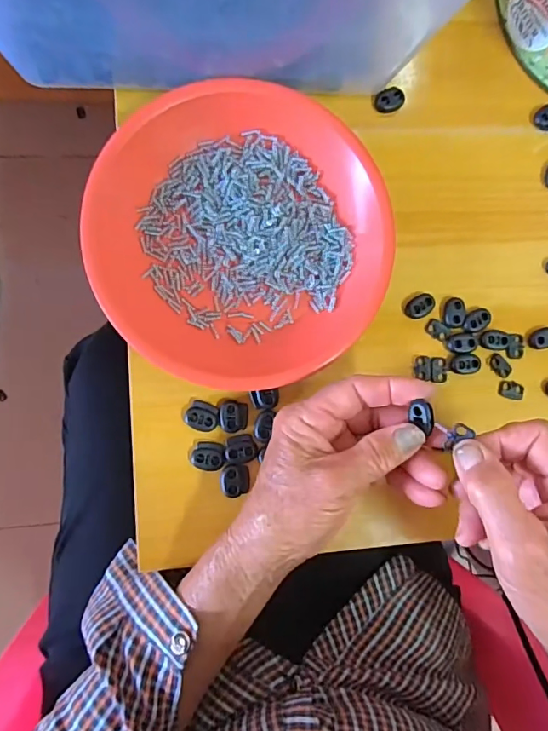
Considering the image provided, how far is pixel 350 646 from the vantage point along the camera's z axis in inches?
14.93

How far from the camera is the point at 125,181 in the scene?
0.31 meters

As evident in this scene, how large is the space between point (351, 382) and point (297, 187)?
0.474ft

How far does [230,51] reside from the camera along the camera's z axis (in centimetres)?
28.6

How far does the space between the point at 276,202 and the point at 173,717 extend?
1.099ft

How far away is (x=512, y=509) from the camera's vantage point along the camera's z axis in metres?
0.24

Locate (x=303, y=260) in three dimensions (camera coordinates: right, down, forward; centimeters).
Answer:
(2.0, -7.2, 33.5)

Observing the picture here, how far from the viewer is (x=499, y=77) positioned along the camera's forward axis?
1.206ft

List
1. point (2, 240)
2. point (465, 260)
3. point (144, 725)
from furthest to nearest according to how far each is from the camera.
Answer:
point (2, 240) → point (465, 260) → point (144, 725)

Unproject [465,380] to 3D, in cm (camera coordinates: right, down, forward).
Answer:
(14.0, 1.1, 35.5)

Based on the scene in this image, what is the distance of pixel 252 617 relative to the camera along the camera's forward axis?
0.32 meters

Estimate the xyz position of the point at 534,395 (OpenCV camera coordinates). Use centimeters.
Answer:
(19.5, 2.3, 36.4)

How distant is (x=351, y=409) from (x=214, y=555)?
0.12 meters

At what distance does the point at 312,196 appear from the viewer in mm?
339

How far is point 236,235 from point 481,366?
200 mm

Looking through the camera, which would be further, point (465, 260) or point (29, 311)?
point (29, 311)

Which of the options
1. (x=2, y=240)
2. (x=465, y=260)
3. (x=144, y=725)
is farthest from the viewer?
(x=2, y=240)

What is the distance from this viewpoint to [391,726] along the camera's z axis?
0.31m

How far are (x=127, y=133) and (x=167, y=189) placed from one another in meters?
0.04

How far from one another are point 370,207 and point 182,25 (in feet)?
0.50

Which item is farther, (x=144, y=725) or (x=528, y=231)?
(x=528, y=231)

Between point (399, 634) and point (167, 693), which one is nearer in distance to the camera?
point (167, 693)

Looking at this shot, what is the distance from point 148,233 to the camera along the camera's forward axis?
32.6cm
